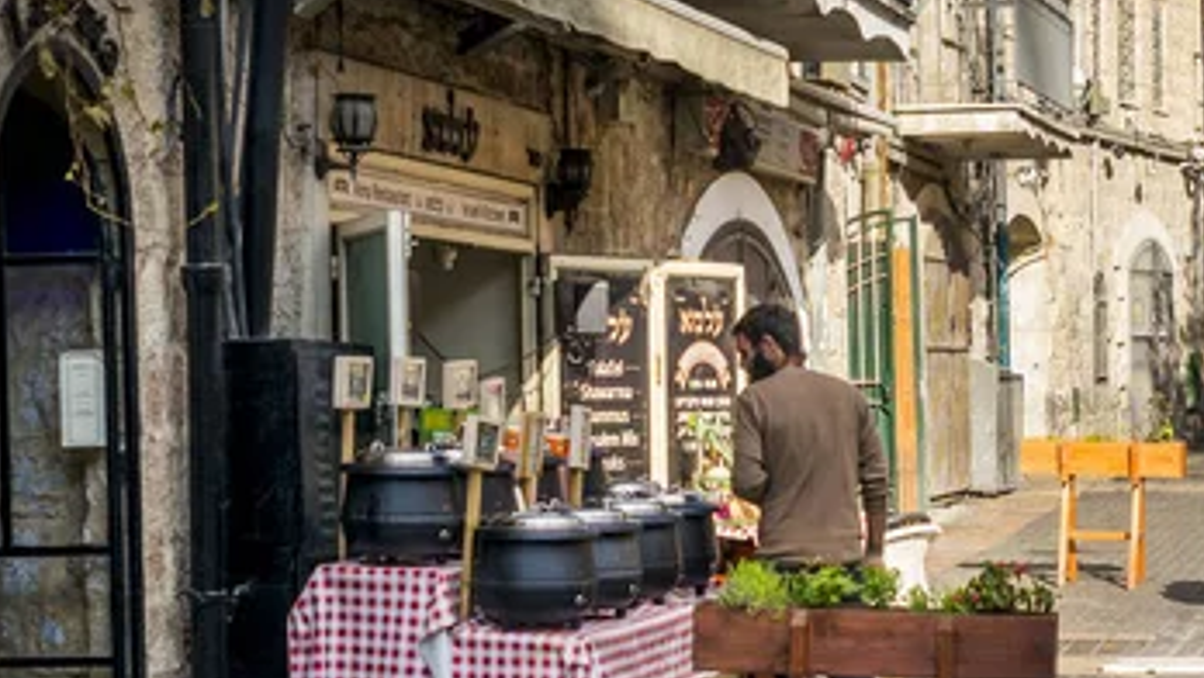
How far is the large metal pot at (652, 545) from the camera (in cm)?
878.5
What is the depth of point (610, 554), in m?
8.406
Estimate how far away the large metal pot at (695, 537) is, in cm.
918.0
